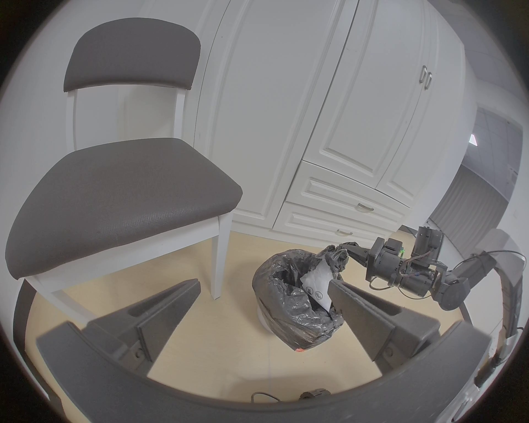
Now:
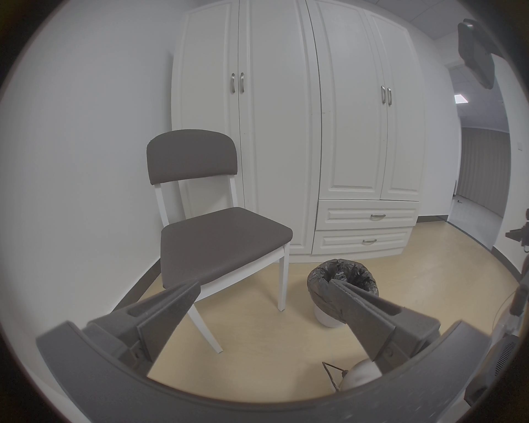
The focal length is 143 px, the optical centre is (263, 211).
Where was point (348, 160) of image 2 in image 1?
[358, 123]
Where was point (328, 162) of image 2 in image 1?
[332, 113]
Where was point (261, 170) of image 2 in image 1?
[230, 93]
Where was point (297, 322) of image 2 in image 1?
[232, 319]
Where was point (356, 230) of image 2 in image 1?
[334, 216]
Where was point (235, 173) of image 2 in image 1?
[188, 86]
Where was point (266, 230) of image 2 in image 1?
[189, 177]
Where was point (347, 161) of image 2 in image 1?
[356, 123]
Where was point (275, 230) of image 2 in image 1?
[207, 182]
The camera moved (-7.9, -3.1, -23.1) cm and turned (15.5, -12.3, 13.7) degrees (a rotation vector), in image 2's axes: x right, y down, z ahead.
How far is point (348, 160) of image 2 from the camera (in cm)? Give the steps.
In image 1: (358, 123)
Lens distortion: too large to triangulate
Estimated depth ≈ 64.7 cm
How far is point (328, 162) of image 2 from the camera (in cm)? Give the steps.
In image 1: (332, 113)
Lens distortion: too large to triangulate
Estimated depth ≈ 66.1 cm
